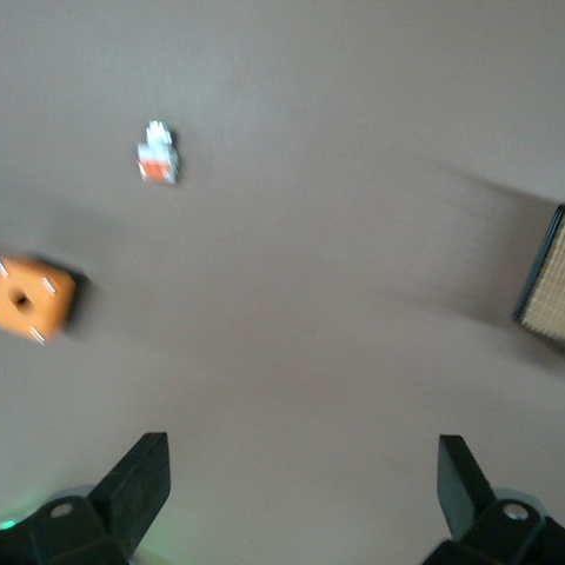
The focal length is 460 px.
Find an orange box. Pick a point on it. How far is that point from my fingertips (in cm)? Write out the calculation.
Where the fingertips would meet: at (303, 460), depth ≈ 16.4 cm
Orange box: at (31, 293), depth ≈ 53.4 cm
Ahead = object depth - fingertip depth = 53.4 - 16.4 = 37.0 cm
Right of the fingertips ≈ -34.5 cm
Down from the fingertips ≈ -5.5 cm
Total distance = sqrt(ahead^2 + right^2 + down^2) = sqrt(37.0^2 + (-34.5)^2 + (-5.5)^2) = 50.9 cm
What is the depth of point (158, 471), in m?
0.14
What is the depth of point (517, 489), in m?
0.64
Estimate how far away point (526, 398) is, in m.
0.62
